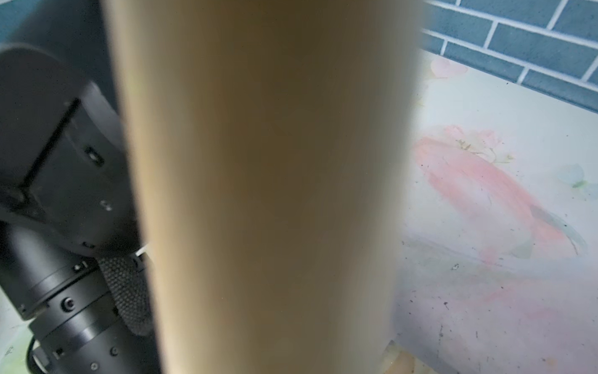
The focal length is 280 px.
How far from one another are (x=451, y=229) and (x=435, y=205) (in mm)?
30

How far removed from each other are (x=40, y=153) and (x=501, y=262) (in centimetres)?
33.9

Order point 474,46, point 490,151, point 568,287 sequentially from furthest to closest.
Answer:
point 474,46 → point 490,151 → point 568,287

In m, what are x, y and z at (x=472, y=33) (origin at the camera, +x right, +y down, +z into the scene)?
(0.260, -0.217, 0.488)

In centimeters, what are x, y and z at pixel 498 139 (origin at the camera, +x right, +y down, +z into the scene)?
(23.7, -5.1, 37.9)

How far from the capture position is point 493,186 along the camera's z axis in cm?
33.6

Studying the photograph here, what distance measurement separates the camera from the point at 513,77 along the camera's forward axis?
47.6cm

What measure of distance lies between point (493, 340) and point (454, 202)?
13.1cm

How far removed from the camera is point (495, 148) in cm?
37.2

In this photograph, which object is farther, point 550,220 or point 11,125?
point 550,220

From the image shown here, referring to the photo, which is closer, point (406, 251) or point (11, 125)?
point (11, 125)

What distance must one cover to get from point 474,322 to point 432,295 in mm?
34

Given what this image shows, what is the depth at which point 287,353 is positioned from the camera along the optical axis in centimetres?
7.0

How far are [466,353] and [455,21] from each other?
0.462 meters

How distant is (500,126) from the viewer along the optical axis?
394 mm

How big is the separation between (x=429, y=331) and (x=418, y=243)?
80 mm

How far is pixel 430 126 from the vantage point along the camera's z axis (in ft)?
1.323

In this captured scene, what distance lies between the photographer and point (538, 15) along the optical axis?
1.386 ft

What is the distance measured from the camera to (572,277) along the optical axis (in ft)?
0.889

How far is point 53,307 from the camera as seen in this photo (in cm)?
9.5

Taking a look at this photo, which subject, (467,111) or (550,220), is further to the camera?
(467,111)

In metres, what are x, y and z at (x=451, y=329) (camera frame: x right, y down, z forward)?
(0.126, 0.112, 0.246)

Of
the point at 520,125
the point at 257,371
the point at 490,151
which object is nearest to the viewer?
the point at 257,371
